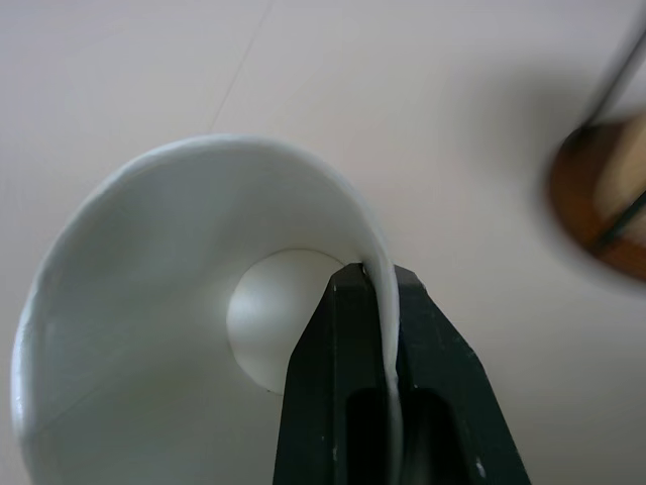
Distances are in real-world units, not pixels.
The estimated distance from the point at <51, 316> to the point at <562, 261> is 22.0 centimetres.
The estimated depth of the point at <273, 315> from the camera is 12.4 centimetres.
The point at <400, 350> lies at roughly 6.2 centimetres from the camera.
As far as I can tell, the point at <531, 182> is 22.6 centimetres from the camera.
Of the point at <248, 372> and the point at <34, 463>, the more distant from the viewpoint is the point at <248, 372>.
